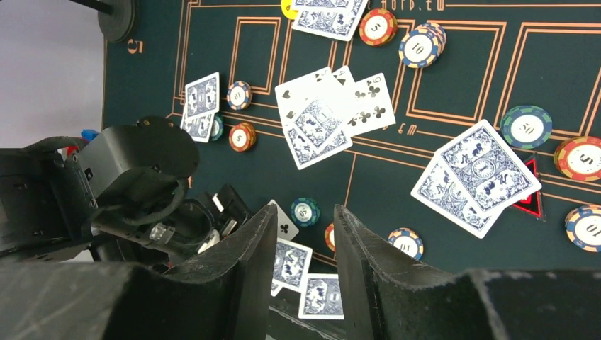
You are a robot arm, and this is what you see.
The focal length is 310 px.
Length of the blue-backed card at 489,171?
(1) 8.7 centimetres
(2) 3.3 centimetres
(3) 5.4 centimetres
1

